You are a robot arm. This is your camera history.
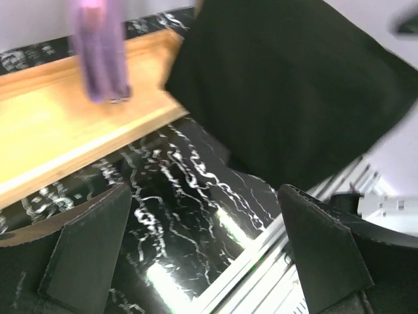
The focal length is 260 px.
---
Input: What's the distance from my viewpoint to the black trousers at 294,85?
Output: 284 mm.
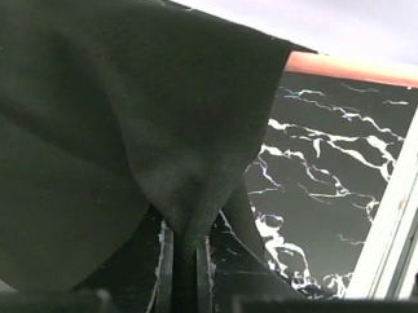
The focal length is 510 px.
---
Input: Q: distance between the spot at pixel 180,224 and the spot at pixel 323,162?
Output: 442 mm.
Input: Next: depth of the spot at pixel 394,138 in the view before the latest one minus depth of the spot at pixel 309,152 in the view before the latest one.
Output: 364 mm.
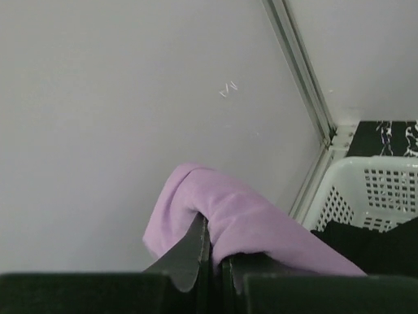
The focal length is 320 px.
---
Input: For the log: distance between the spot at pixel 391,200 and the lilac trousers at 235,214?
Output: 471 mm.
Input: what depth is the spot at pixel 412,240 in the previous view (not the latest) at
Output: 499 mm.
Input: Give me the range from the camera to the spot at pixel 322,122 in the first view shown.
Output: 283 mm.
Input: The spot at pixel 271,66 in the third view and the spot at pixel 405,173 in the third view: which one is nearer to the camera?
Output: The spot at pixel 405,173 in the third view.
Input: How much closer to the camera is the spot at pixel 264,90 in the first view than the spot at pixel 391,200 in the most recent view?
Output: 181 mm.
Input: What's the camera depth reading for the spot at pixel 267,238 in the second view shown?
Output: 502 mm.
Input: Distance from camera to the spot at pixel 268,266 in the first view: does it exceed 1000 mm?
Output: No.
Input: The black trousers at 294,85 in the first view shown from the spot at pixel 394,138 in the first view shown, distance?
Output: 554 mm.
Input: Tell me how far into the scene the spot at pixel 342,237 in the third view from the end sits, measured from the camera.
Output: 82 mm.
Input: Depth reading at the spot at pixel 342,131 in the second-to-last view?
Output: 559 mm.
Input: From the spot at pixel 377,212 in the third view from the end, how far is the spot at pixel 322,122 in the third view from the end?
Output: 257 mm.
